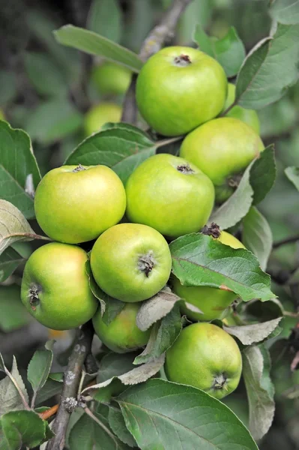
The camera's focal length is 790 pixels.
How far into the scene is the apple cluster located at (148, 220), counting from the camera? Depth: 58.3 cm.
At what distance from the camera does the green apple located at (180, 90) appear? Around 63.9 cm.
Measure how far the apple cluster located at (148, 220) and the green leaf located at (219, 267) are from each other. It comes to 6.4 cm.
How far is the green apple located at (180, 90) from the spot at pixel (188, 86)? Best guess: 0.7 cm.
